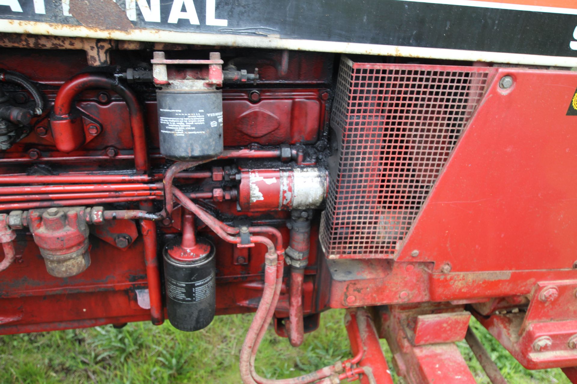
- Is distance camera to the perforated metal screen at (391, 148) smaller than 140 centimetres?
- Yes.
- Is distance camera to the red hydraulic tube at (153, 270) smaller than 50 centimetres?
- No.
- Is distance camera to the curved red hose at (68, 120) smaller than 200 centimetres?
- Yes.
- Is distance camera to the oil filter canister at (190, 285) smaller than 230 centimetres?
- Yes.
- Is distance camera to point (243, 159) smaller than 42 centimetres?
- No.
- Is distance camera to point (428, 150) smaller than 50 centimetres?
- No.
